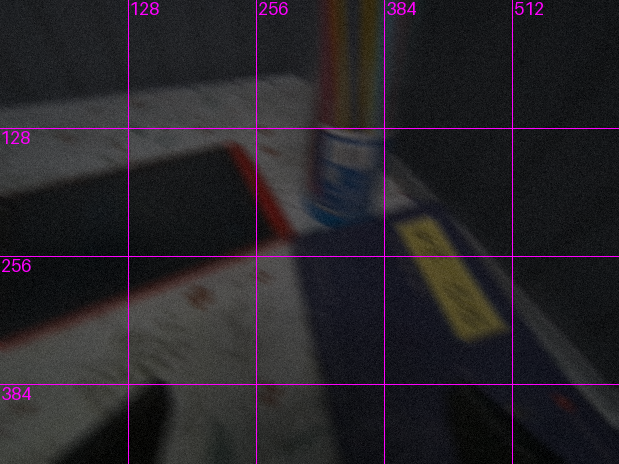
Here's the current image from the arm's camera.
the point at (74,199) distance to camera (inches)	9.4
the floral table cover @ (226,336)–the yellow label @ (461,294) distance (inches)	6.2
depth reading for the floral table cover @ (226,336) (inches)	7.1
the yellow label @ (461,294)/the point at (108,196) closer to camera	yellow label @ (461,294)
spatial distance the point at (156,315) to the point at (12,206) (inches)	6.3
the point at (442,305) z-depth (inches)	7.3
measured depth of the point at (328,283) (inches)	7.9
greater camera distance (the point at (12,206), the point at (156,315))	point at (12,206)
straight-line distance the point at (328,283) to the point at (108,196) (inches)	7.8
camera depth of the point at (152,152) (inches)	11.6
